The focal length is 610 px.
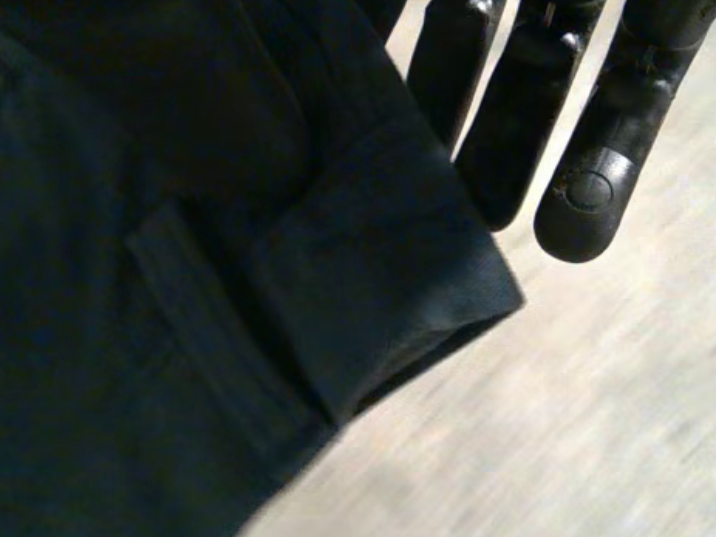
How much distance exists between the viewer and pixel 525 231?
0.707 meters

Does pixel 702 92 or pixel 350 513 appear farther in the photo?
pixel 702 92

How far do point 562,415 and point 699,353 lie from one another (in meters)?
0.199

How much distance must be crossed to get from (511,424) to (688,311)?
27.6 centimetres

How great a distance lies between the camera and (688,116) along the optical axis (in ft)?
2.726

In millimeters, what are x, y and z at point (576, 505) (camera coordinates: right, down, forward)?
(211, 228, 585)

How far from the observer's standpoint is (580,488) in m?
0.593

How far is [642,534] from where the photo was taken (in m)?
0.583

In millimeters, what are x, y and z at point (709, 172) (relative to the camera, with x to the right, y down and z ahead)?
(476, -130, 795)

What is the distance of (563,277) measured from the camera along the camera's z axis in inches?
27.07

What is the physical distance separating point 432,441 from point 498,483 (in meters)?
0.074

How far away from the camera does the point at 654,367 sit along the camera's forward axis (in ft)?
2.170

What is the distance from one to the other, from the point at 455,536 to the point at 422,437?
0.092 metres

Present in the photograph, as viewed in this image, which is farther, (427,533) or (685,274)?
(685,274)

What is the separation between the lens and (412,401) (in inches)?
23.72

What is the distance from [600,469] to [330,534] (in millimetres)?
274

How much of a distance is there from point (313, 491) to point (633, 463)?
1.062 feet

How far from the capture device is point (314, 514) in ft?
1.825

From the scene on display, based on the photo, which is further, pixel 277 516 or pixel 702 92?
pixel 702 92

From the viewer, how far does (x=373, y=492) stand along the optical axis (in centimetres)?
56.6

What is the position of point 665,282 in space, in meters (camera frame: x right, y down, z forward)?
(0.368, 0.017, 0.710)
